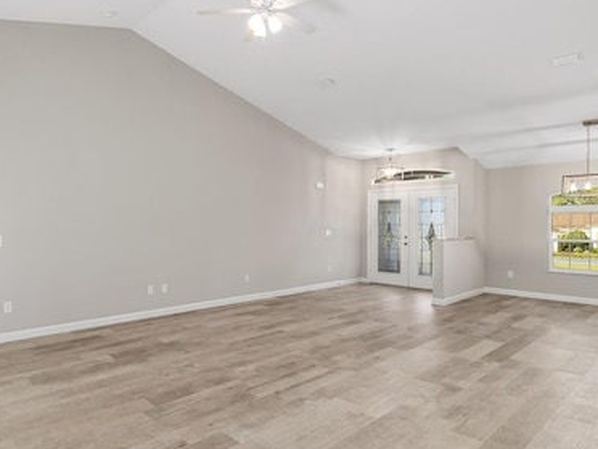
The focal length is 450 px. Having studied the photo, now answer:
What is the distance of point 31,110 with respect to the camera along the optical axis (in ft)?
16.0

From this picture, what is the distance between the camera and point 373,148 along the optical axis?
9201 mm

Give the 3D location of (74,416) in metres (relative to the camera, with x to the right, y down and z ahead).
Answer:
(-1.58, 1.35, 2.98)

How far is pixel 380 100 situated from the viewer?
22.5 ft

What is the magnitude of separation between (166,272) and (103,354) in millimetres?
1981

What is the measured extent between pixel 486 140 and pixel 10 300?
7.35m

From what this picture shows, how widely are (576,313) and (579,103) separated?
3035 millimetres

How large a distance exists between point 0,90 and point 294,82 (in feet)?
12.6

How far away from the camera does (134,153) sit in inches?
230

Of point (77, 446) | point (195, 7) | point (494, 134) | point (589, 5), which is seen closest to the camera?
point (77, 446)

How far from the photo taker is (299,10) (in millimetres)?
4923

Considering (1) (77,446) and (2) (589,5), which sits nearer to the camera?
(1) (77,446)

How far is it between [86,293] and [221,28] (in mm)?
3695

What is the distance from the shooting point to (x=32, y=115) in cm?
488

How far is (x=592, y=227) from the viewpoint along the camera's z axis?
8020mm

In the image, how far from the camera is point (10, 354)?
4.22 m

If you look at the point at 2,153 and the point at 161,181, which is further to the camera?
the point at 161,181

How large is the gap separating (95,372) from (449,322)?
14.7ft

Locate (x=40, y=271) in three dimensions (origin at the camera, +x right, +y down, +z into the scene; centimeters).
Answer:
(-304, 55, 494)

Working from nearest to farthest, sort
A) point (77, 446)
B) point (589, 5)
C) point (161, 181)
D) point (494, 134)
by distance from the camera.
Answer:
point (77, 446), point (589, 5), point (161, 181), point (494, 134)

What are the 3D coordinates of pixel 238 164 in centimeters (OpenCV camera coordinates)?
(-103, -98, 734)

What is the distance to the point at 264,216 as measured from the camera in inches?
308

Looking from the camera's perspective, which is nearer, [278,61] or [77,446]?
[77,446]
